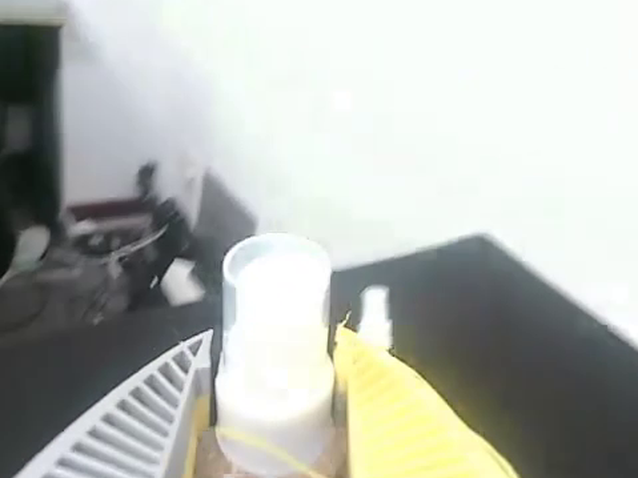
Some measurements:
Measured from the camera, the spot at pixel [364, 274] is 713mm away.
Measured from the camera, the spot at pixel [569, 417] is 581mm away.
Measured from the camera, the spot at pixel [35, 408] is 474mm away.
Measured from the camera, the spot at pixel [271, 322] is 111mm away.
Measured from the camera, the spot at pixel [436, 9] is 825mm away.
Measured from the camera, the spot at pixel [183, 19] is 1396mm away.
